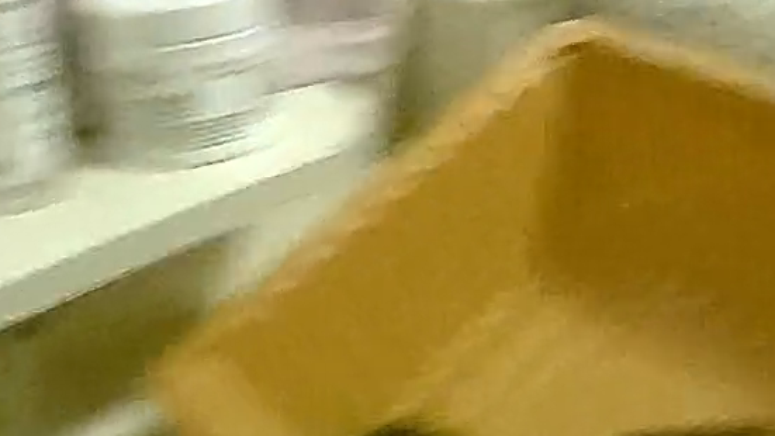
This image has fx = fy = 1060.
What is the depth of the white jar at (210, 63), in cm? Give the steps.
Real size ~ 6.5 cm
Edges: (88, 82), (279, 54)
Apparent size = sqrt((279 - 88)**2 + (82 - 54)**2) = 193 px
Distance from the camera = focal length * real size / apparent size = 1060 * 6.5 / 193 = 35.7 cm
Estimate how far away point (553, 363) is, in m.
0.358
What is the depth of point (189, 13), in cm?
32.2
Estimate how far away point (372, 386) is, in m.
0.361
